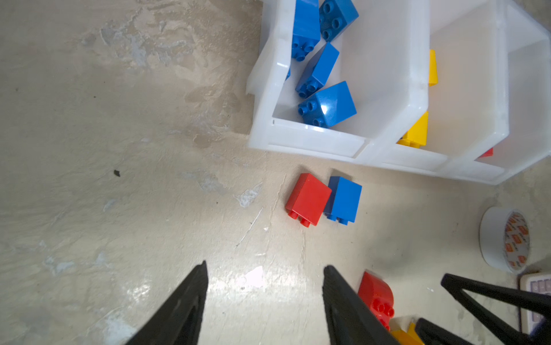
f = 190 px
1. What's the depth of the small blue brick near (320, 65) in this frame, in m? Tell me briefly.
The small blue brick near (320, 65) sits about 0.178m away.
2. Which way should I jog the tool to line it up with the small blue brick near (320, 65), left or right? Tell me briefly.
Hmm, right.
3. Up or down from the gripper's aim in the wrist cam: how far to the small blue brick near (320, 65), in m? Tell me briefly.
Around 0.086m up, I think.
